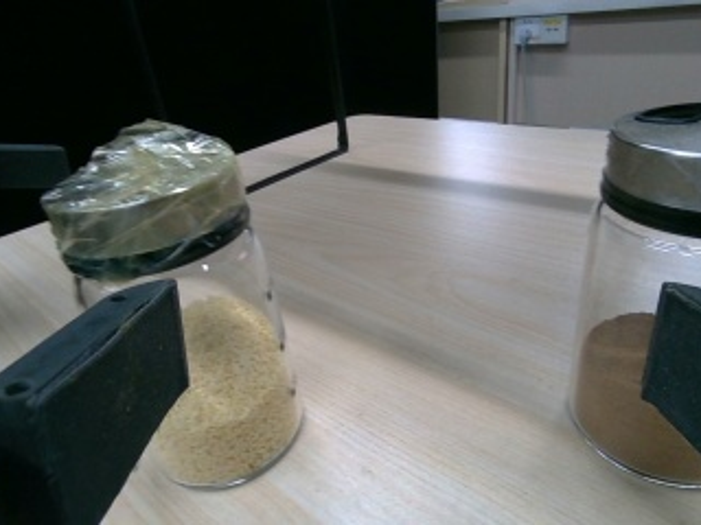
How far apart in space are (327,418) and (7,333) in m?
0.207

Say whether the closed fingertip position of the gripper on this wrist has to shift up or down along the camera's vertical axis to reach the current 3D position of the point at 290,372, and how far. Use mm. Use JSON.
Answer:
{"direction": "down", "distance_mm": 35}

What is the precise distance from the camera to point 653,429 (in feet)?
0.460

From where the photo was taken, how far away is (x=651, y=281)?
0.123 m

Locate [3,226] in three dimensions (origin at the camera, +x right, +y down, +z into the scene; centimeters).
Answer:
(-76.4, -8.0, 106.9)

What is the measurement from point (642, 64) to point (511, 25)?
43.7cm

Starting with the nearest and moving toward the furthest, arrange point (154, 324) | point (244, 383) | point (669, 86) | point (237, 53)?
point (154, 324), point (244, 383), point (237, 53), point (669, 86)

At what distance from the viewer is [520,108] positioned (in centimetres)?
169.8

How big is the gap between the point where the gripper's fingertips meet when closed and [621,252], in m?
0.066

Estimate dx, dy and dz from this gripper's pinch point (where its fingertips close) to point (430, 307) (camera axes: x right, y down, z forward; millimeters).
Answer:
(30, 17, 139)

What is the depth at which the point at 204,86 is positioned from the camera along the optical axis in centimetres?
106.3

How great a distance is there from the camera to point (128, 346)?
7.3cm

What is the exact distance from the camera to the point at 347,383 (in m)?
0.209

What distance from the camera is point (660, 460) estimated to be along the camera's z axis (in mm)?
144

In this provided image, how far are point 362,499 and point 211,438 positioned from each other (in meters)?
0.054

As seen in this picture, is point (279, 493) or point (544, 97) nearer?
point (279, 493)

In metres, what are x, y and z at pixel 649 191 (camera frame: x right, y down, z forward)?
(0.075, -0.018, 0.116)

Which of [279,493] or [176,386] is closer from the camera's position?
[176,386]

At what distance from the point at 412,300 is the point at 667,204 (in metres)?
0.156

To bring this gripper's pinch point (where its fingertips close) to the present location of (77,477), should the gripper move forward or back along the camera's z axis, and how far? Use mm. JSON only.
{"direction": "back", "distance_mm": 52}

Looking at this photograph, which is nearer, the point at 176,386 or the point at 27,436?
the point at 27,436

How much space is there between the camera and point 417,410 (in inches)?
7.48

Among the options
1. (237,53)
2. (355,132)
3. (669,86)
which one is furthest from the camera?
(669,86)

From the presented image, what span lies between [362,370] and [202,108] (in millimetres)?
1000

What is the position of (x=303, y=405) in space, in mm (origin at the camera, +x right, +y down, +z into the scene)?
(-19, 59, 197)

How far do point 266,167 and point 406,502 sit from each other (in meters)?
0.420

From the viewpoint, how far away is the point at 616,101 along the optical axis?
147.5cm
